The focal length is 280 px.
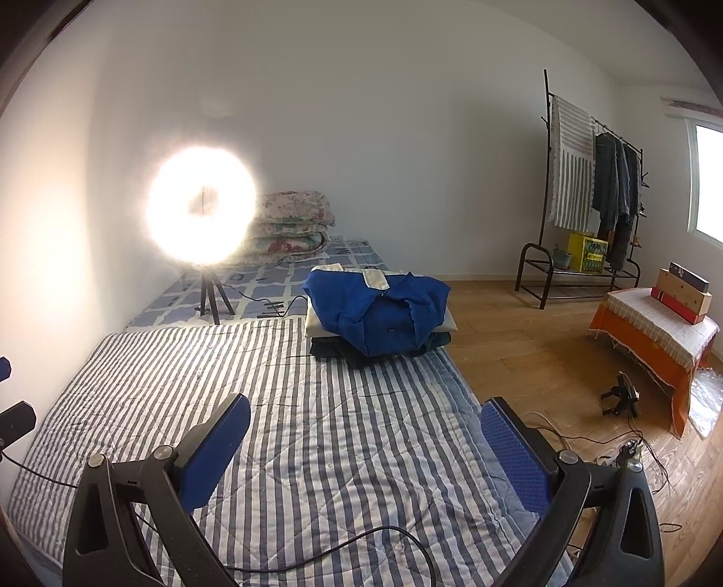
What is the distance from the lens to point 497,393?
88.9 centimetres

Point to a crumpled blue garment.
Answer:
(384,311)

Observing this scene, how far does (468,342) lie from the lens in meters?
1.197

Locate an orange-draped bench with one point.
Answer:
(651, 334)

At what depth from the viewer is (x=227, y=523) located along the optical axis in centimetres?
25.2

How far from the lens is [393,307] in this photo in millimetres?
576

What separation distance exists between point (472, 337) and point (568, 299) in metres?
1.182

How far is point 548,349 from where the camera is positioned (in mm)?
1128

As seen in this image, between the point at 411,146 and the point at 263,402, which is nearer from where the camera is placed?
the point at 263,402

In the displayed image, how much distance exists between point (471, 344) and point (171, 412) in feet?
3.786

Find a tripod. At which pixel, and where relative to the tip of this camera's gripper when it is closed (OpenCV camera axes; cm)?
[203, 203], offset (-43.9, -33.5, 52.6)

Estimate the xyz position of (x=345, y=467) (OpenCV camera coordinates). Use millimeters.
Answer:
(-20, 225, 353)

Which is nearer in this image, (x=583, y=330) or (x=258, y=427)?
(x=258, y=427)

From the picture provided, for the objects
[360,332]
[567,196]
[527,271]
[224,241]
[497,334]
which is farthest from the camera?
[527,271]

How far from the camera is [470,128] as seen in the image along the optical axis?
150.2 cm

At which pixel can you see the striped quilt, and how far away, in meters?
[316, 428], 0.414 meters

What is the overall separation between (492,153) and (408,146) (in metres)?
0.656

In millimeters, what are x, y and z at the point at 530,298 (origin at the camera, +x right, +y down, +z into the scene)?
(1194, -75, 1678)

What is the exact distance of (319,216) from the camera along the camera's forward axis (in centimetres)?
117.3

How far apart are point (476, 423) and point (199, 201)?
85.5 centimetres

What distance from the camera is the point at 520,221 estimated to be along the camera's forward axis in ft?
6.175
